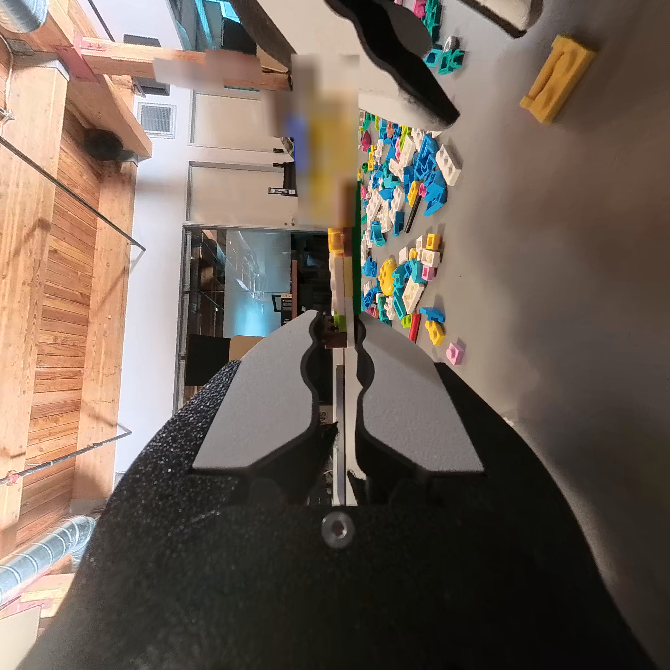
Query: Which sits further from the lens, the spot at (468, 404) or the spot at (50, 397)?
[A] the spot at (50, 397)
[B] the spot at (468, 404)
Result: A
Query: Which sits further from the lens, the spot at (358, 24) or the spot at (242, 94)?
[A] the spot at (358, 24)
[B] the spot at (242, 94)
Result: B
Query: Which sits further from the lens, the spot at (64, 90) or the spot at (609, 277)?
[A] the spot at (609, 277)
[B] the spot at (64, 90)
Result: B
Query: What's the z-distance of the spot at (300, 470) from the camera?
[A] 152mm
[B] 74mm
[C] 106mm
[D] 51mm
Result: B
